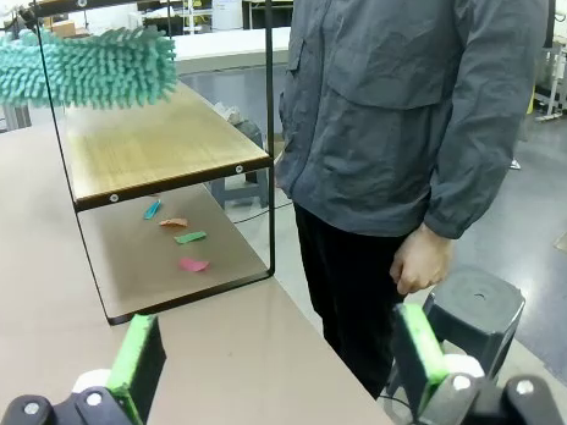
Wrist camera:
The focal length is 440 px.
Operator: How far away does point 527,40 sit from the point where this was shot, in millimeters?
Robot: approximately 412 millimeters
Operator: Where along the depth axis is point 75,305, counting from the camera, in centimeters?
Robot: approximately 47.8 centimeters
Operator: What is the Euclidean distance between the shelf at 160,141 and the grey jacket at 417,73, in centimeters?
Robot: approximately 32.5 centimeters
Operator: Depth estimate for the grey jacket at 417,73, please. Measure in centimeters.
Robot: approximately 51.7 centimeters
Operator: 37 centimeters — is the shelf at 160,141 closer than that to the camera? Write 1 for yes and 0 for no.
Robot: 0
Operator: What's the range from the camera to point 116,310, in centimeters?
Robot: approximately 47.8 centimeters
